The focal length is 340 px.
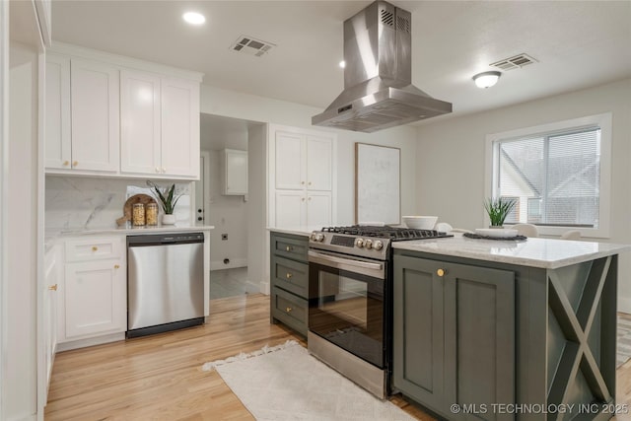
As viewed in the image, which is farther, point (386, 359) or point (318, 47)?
point (318, 47)

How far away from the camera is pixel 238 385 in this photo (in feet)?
6.95

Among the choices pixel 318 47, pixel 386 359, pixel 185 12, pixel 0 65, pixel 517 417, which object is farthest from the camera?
pixel 318 47

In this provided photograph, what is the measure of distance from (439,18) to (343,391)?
2611mm

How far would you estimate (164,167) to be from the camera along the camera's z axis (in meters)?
3.25

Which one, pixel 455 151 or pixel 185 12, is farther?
pixel 455 151

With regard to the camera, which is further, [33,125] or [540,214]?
[540,214]

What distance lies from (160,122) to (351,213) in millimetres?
2821

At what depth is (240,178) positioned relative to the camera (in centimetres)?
651

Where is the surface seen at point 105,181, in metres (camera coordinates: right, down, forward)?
(-2.02, -0.28, 3.27)

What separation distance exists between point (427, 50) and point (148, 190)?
9.81 ft

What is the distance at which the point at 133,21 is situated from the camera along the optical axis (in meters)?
2.47

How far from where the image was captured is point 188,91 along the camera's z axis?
11.1 ft

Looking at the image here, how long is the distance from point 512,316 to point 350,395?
3.57 feet

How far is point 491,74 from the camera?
11.2 ft

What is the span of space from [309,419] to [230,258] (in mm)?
5036

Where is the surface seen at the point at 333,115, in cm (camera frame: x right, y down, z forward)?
(14, -71, 255)

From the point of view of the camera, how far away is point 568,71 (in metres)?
3.35

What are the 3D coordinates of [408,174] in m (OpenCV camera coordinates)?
(1.57, -0.62, 5.75)

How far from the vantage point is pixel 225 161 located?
6344mm

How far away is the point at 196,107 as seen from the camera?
3.42 m

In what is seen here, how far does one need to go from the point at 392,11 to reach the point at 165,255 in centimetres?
263

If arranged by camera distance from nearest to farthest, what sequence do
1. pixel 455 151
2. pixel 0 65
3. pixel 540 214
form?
1. pixel 0 65
2. pixel 540 214
3. pixel 455 151
